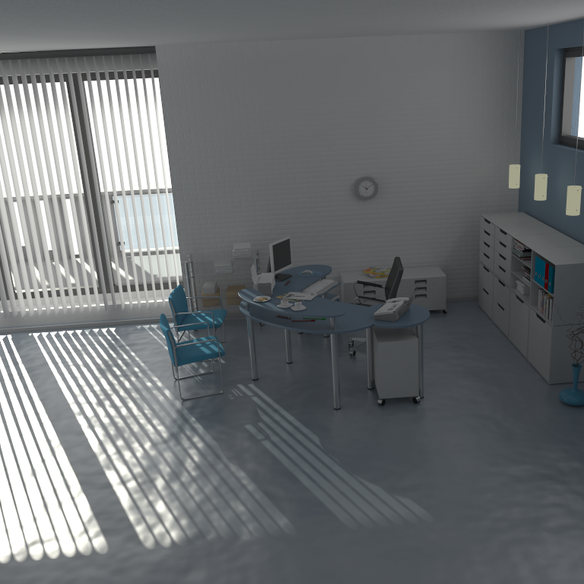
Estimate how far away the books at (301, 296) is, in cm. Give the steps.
Edge pixels: (282, 296), (314, 297)
Real size: about 31.7 cm
Apparent size = sqrt((314 - 282)^2 + (297 - 296)^2) = 32 px
Focal length: about 670 px
Depth = focal length * real size / apparent size = 670 * 31.7 / 32 = 663.7 cm
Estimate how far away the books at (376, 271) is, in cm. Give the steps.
Edge pixels: (363, 270), (390, 270)
Real size: about 32.8 cm
Apparent size = 390 - 363 = 27 px
Depth = focal length * real size / apparent size = 670 * 32.8 / 27 = 813.9 cm
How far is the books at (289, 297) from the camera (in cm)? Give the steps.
Edge pixels: (277, 298), (305, 295)
Real size: about 26.8 cm
Apparent size = sqrt((305 - 277)^2 + (298 - 295)^2) = 28 px
Depth = focal length * real size / apparent size = 670 * 26.8 / 28 = 641.3 cm
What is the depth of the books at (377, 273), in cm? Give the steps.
Edge pixels: (365, 272), (390, 272)
Real size: about 30.1 cm
Apparent size = 390 - 365 = 25 px
Depth = focal length * real size / apparent size = 670 * 30.1 / 25 = 806.7 cm
